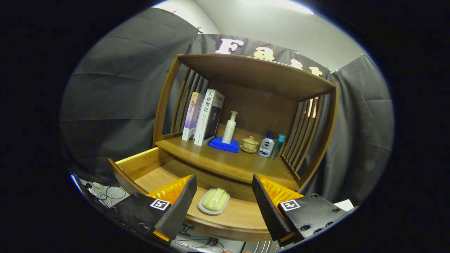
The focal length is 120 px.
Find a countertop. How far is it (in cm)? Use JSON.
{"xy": [225, 162], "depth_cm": 38.2}
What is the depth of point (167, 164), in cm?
42.5
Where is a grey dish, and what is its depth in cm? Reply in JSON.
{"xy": [205, 209], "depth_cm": 22.8}
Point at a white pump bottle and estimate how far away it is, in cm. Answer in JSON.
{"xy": [230, 128], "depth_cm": 53.4}
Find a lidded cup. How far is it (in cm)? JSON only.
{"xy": [249, 144], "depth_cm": 50.7}
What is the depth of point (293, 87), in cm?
38.1
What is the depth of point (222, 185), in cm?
38.9
